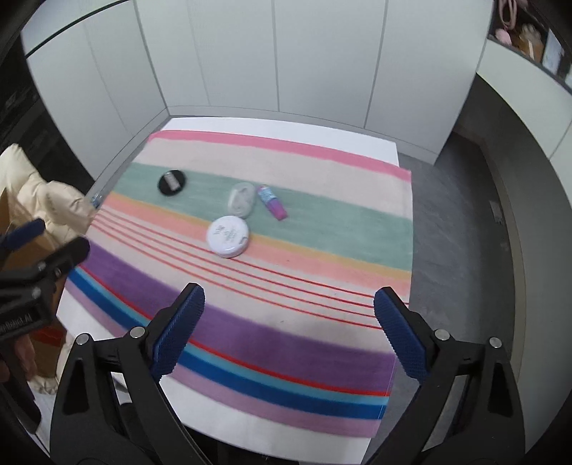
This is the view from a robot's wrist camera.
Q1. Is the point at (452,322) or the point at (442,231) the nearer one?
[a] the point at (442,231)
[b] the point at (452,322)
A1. b

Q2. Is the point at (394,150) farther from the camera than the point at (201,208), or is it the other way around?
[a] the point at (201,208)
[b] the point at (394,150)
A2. b

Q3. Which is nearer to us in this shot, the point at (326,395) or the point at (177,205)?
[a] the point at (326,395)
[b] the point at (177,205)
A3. a

